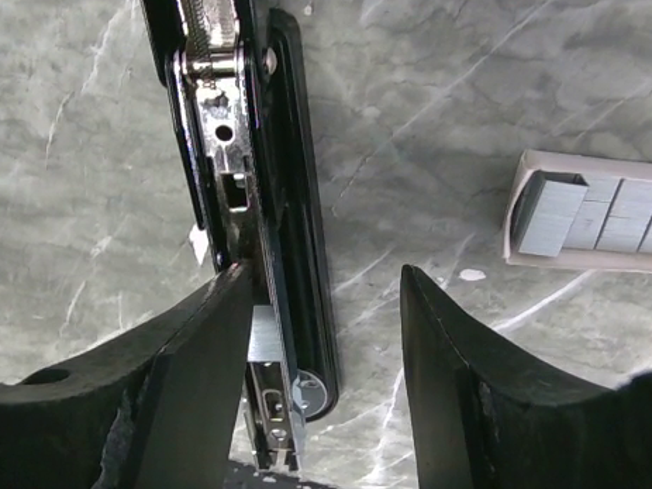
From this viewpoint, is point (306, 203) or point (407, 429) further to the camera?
point (407, 429)

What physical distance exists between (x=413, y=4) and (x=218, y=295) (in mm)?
83

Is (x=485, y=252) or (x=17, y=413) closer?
(x=17, y=413)

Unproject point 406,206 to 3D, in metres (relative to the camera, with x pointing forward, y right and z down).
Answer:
(0.166, 0.024, -0.012)

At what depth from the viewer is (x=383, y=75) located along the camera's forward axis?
0.470 feet

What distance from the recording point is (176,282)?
19.2cm

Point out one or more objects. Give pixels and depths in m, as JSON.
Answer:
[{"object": "worktop", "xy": [517, 13], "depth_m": 0.131}, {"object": "pale open tray", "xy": [524, 175], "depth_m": 0.144}]

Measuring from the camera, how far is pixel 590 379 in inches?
8.03

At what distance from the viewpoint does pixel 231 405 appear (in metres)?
0.12

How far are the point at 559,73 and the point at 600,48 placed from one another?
0.01 meters

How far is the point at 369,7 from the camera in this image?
0.437ft

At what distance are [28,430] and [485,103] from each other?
0.424 ft

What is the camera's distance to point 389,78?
0.470ft

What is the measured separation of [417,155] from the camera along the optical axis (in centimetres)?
15.6

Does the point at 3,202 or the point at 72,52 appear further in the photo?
the point at 3,202

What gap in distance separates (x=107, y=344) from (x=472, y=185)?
10.8 centimetres

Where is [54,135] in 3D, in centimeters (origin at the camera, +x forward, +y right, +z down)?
(16.2, -8.0, -3.2)

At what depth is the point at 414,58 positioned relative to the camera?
140mm
